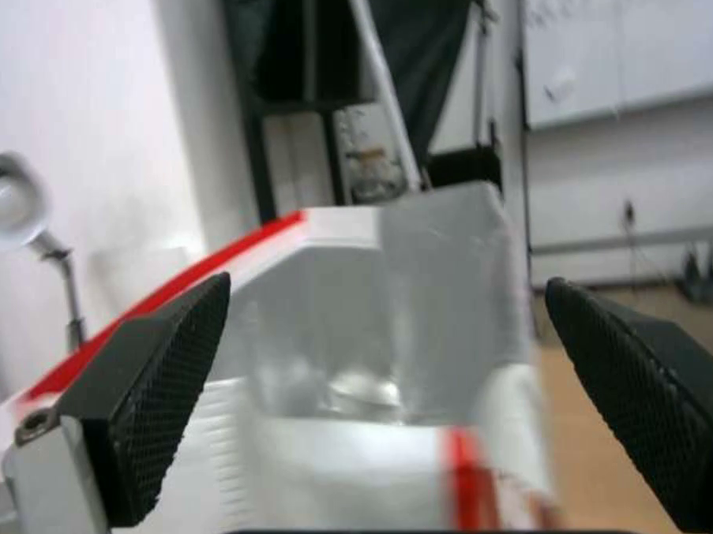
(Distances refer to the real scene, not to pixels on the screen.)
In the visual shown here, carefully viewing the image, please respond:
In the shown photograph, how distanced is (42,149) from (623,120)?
2.794m

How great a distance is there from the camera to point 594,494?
0.412 metres

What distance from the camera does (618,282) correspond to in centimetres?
252.6

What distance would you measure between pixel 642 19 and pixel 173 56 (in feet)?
7.275

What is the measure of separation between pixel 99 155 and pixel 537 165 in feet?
8.000

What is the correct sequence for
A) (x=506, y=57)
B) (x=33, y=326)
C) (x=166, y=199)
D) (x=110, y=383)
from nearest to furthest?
(x=110, y=383), (x=166, y=199), (x=33, y=326), (x=506, y=57)

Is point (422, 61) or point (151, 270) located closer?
point (151, 270)

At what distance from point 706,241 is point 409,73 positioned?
7.651 feet

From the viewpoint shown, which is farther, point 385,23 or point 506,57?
point 506,57

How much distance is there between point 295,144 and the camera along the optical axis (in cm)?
116.6

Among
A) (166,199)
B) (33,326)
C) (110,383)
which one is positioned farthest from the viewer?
(33,326)

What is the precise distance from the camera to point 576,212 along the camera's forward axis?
2.509 m

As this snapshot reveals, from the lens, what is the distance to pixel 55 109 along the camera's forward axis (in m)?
0.860

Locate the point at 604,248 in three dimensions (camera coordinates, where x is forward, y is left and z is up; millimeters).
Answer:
(2502, -1616, 93)

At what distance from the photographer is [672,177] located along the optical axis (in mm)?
2322

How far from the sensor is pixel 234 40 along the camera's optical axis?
847 millimetres

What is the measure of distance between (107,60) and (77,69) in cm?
8.9

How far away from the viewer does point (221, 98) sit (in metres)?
0.902

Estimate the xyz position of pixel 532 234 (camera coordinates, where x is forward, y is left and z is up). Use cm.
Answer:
(261.6, -119.6, 16.5)

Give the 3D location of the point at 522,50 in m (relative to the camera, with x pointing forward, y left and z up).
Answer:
(2.089, -0.902, 0.885)

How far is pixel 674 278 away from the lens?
2421 millimetres

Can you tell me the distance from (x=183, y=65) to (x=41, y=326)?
0.727 meters

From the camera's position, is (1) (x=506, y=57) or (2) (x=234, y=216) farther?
(1) (x=506, y=57)
